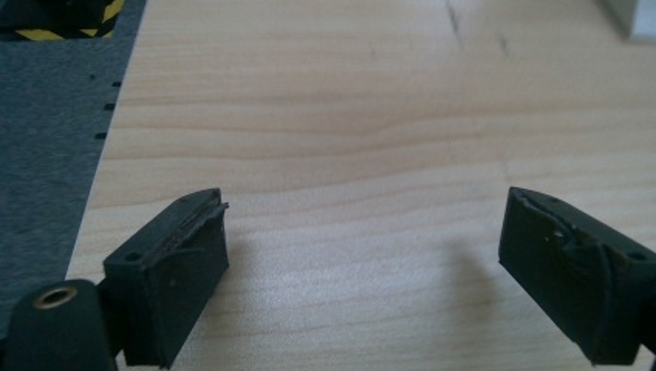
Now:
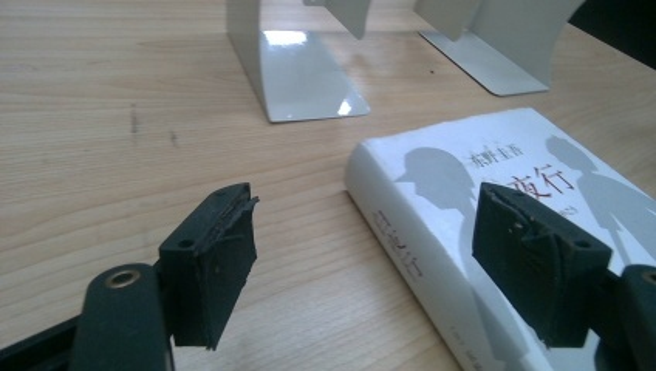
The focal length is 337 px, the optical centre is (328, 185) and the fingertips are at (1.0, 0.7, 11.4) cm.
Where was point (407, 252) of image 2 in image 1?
out of view
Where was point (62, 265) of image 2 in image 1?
[423, 181]
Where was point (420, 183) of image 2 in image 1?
out of view
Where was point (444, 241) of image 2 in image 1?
out of view
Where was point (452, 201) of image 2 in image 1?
out of view
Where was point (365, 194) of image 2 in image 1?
out of view
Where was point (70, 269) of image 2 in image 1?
[432, 188]
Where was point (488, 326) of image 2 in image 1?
out of view
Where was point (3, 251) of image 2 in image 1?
[363, 150]
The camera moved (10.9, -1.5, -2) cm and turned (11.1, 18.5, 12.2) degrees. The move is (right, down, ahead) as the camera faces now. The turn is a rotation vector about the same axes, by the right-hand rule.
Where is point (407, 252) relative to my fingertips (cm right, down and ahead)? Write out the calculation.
Same point in image 1: out of view, so can't triangulate
Depth ~ 15.3 cm
Right of the camera = (x - centre x) * depth / focal length = (407 - 328) * 15.3 / 337 = 3.6 cm
Down from the camera = (y - centre y) * depth / focal length = (252 - 185) * 15.3 / 337 = 3.0 cm
From the fingertips = (right, down, depth) - fingertips = (3.6, 3.0, 15.3) - (1.0, 0.7, 11.4) = (2.6, 2.3, 3.9) cm
Would closing now pinch that exact spot? no
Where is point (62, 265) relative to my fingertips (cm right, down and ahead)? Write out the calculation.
Same point in image 1: (423, 181)
Lens distortion: small
Corrected for the turn = (423, 181) rotated by (-11.1, -18.5, -12.2) degrees = (317, 238)
Parallax in x = 317 - 62 = 255 px
Pixels from centre = 317 - 328 = -11 px
Depth = (focal length * move right - pixels from centre * move ahead) / parallax = (337 * 10.9 - (-11) * (-2)) / 255 = (3673.3 - 22) / 255 = 3651.3 / 255 = 14.3 cm
Right of the camera = (x - centre x) * depth / focal length = (62 - 328) * 14.3 / 337 = -11.3 cm
Down from the camera = (y - centre y) * depth / focal length = (265 - 185) * 14.3 / 337 = 3.4 cm
From the fingertips = (right, down, depth) - fingertips = (-11.3, 3.4, 14.3) - (1.0, 0.7, 11.4) = (-12.3, 2.7, 2.9) cm
Would closing now pinch that exact spot? no
